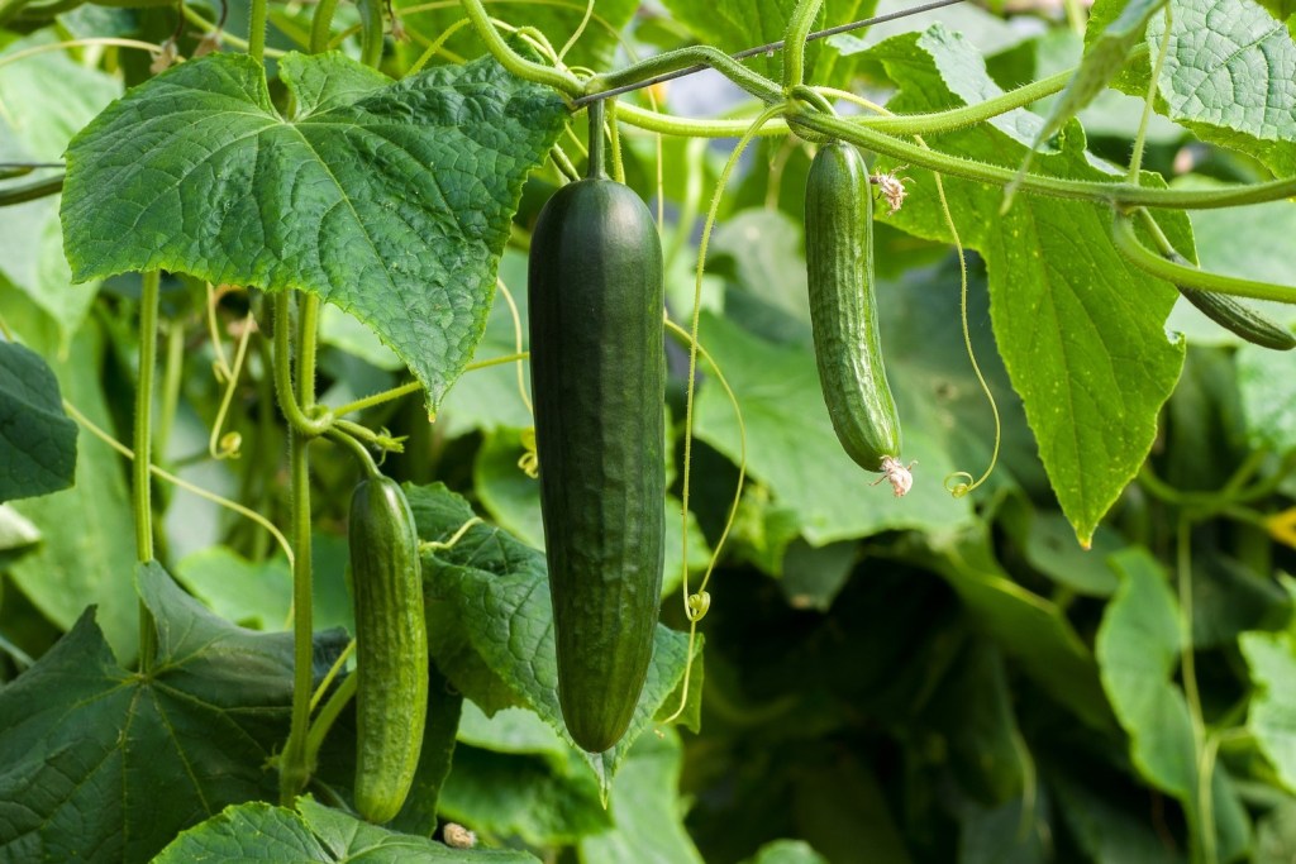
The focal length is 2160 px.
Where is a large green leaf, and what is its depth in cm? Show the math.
Position in the image: (1049, 281)
Opposite edges: (929, 29), (1135, 472)
Size in the image = √((1135 − 929)² + (472 − 29)²) = 489 px
True size ≈ 17.1 cm
Depth = focal length × true size / size in the image = 2160 × 17.1 / 489 = 75.5 cm
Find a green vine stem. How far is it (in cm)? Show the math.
Position in the image: (303, 521)
Opposite edges: (294, 797), (303, 295)
Size in the image = √((303 − 294)² + (797 − 295)²) = 502 px
True size ≈ 16.3 cm
Depth = focal length × true size / size in the image = 2160 × 16.3 / 502 = 70.1 cm
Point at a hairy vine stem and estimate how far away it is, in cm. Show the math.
Position in the image: (147, 448)
Opposite edges: (143, 669), (151, 270)
Size in the image = √((151 − 143)² + (669 − 270)²) = 399 px
True size ≈ 14.0 cm
Depth = focal length × true size / size in the image = 2160 × 14.0 / 399 = 75.8 cm
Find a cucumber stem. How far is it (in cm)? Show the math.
Position in the image: (596, 141)
Opposite edges: (595, 177), (600, 99)
Size in the image = √((600 − 595)² + (177 − 99)²) = 78 px
True size ≈ 2.2 cm
Depth = focal length × true size / size in the image = 2160 × 2.2 / 78 = 60.9 cm
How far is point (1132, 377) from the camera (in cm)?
74.7
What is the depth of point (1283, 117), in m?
0.69
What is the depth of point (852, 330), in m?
0.59
